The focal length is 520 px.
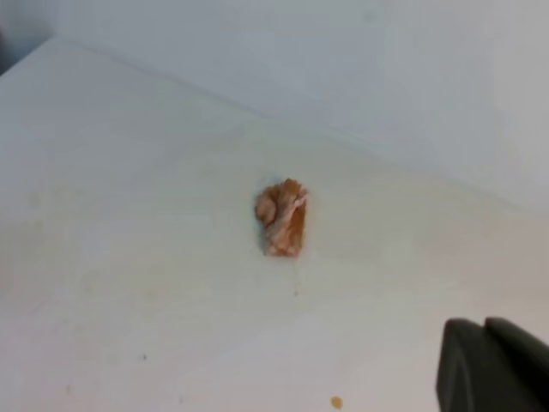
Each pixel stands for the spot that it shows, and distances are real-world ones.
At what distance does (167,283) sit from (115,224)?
0.105m

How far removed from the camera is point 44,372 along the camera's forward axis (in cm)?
53.0

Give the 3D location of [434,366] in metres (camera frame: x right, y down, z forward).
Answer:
(0.184, 0.157, 0.571)

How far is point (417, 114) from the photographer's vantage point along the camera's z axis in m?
0.680

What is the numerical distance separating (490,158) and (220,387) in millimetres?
446

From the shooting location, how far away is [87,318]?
0.567 metres

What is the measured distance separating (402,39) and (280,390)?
0.419 meters

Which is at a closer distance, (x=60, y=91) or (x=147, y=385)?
(x=147, y=385)

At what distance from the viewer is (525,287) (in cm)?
64.3

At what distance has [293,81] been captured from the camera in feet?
2.356

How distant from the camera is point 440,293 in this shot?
62.6 cm

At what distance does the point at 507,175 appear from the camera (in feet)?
2.267

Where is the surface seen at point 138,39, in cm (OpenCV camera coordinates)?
(-18.6, -26.7, 77.3)

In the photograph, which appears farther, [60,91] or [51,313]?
[60,91]

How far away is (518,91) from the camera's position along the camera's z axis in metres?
0.606

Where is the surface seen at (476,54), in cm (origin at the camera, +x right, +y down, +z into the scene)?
(23.8, -18.8, 59.4)

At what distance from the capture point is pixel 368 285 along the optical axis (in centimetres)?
62.4

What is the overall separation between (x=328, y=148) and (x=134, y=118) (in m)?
0.280

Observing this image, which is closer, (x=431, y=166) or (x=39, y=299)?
(x=39, y=299)

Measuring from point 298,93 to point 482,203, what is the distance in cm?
29.4

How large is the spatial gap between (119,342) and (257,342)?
146mm
